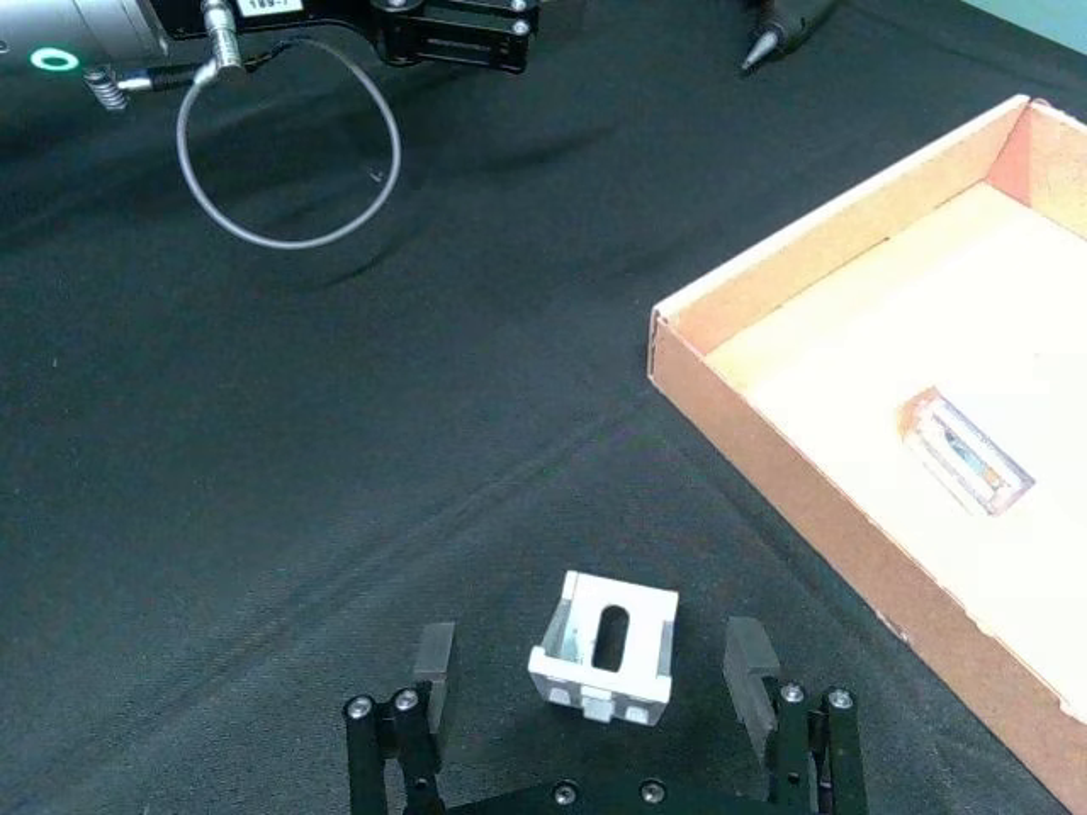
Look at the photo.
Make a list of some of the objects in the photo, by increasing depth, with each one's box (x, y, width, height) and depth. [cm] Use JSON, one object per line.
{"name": "white plastic bracket", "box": [528, 570, 150, 155], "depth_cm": 16.4}
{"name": "cardboard box", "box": [649, 97, 438, 716], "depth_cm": 26.0}

